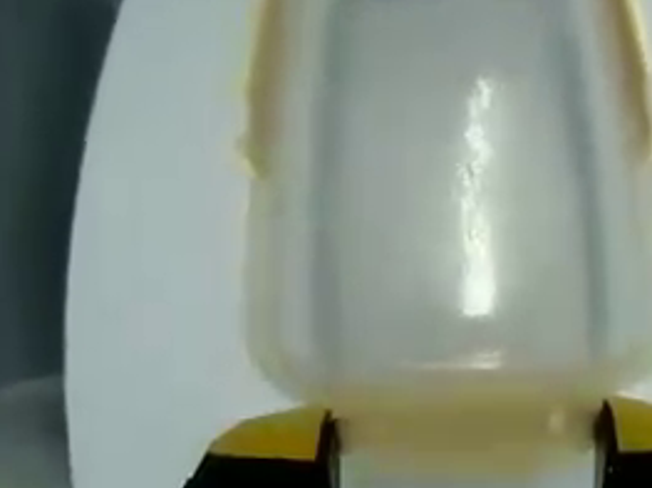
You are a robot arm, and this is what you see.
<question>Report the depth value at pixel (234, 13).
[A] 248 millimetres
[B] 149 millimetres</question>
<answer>A</answer>
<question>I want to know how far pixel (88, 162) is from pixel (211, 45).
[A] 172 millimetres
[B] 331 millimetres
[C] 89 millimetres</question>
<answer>C</answer>
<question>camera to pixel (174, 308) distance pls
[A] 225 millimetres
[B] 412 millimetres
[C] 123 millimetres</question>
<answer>A</answer>
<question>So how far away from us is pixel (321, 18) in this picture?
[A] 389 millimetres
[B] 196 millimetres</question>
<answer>B</answer>
